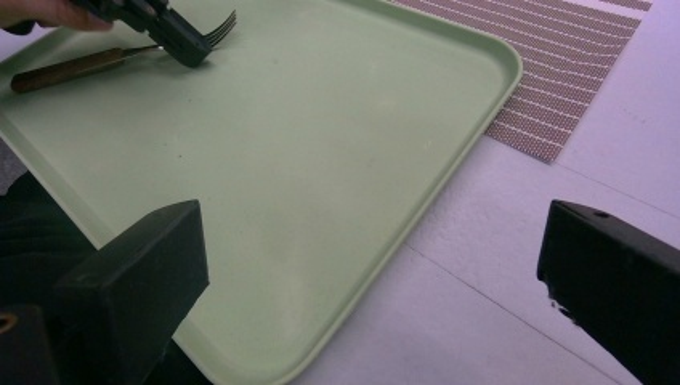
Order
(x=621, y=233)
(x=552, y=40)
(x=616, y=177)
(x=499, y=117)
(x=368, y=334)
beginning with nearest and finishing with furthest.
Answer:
(x=621, y=233)
(x=368, y=334)
(x=616, y=177)
(x=499, y=117)
(x=552, y=40)

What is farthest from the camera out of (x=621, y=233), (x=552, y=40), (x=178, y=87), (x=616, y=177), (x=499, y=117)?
(x=178, y=87)

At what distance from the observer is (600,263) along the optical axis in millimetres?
72

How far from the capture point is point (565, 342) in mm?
156

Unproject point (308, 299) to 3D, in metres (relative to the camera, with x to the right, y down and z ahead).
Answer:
(-0.016, 0.055, 0.179)

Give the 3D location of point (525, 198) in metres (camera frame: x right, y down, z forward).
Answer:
(0.103, 0.003, 0.193)

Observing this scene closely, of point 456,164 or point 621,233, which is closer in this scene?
point 621,233

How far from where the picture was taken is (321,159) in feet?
0.73

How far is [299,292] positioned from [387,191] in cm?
7.5

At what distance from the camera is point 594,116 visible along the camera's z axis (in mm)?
213

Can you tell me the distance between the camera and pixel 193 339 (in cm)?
17.2

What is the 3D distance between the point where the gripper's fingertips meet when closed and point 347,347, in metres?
0.09

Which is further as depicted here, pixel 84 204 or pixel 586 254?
pixel 84 204

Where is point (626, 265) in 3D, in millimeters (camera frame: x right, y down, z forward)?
(55, 14, 66)

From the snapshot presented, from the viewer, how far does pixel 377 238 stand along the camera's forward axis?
0.19m

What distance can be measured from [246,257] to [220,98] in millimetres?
133

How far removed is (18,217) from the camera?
0.785 ft

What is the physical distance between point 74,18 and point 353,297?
25.7 cm

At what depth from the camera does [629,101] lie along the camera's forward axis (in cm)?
21.5

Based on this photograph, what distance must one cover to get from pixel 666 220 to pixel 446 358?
0.440 feet

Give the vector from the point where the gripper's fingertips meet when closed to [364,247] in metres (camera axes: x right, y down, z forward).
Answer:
(0.005, 0.024, 0.076)

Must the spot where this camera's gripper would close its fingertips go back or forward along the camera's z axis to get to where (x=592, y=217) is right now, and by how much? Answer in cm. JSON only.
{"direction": "back", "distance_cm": 3.5}

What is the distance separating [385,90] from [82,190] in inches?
8.64

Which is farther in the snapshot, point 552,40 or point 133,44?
point 133,44

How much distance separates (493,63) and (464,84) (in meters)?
0.03

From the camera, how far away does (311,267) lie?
187 mm

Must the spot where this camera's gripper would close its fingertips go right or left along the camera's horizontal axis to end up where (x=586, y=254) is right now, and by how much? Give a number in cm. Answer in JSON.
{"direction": "right", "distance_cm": 4.5}
